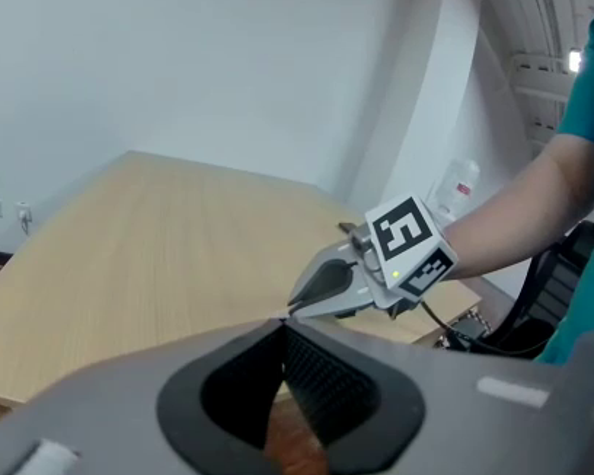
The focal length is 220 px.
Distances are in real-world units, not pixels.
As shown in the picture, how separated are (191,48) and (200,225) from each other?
77.4 cm

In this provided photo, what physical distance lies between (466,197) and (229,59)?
1.772 metres

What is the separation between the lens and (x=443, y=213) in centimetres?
150.2

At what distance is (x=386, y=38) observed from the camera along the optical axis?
3.074ft

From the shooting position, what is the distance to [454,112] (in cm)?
114.9

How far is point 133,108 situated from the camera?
64.3cm

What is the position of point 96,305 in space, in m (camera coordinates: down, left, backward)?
(0.082, 0.219, -0.185)

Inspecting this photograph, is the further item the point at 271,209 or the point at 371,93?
the point at 371,93

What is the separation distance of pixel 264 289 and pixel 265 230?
20.4cm

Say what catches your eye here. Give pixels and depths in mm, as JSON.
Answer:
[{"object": "table", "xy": [169, 236], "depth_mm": 351}]

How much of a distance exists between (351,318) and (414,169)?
3.947 feet

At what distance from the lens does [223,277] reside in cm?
32.0

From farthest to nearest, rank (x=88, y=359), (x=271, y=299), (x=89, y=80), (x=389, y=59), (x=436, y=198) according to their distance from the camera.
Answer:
1. (x=436, y=198)
2. (x=389, y=59)
3. (x=89, y=80)
4. (x=271, y=299)
5. (x=88, y=359)

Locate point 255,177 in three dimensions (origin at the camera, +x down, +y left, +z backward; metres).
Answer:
(-0.272, 0.184, -0.947)

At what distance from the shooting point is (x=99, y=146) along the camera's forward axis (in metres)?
0.648

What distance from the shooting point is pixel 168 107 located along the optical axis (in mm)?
707

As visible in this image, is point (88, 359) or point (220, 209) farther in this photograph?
point (220, 209)

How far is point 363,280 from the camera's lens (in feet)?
0.749
